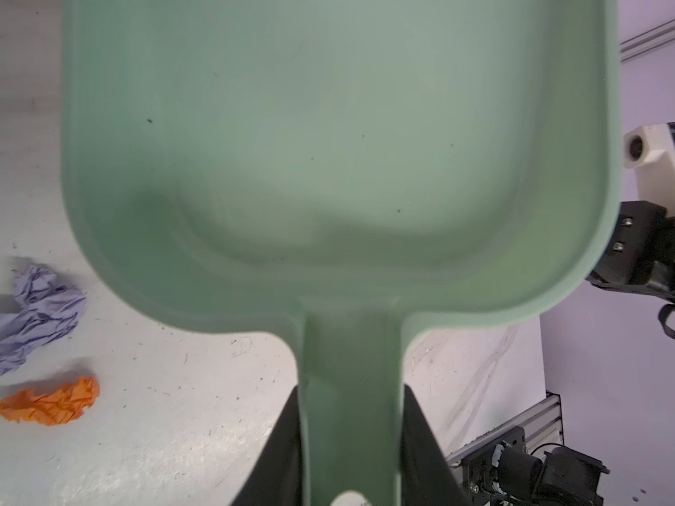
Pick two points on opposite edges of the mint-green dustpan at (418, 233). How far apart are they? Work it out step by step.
True span ≈ 13.1 cm
Endpoints: (75, 233), (609, 233)
Apparent span = 609 - 75 = 534 px
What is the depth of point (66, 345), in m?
0.209
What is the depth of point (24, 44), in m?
0.211
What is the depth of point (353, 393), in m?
0.072
